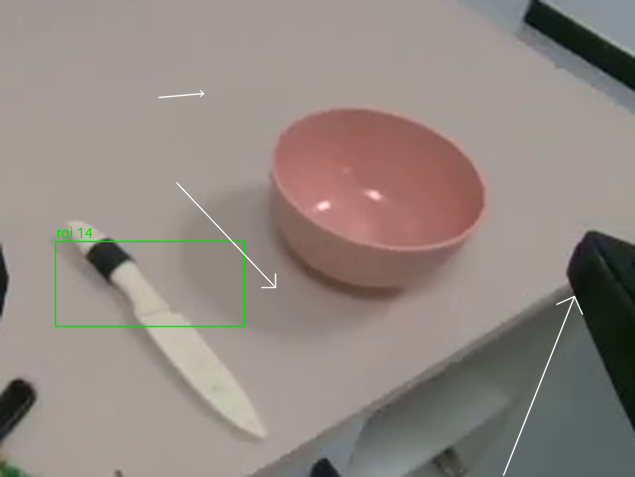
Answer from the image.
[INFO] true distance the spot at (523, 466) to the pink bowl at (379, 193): 22.6in
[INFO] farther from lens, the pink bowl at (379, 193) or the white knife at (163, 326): the pink bowl
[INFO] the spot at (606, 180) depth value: 27.1in
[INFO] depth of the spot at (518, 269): 22.8in
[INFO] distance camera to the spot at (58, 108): 24.3in
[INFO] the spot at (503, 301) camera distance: 21.6in
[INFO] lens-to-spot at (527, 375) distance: 36.3in
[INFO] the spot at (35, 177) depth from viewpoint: 21.6in
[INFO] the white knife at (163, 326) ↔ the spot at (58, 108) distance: 10.1in
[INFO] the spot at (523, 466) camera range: 39.0in
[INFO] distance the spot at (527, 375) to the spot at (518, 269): 15.2in
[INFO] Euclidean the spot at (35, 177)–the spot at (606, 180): 19.1in
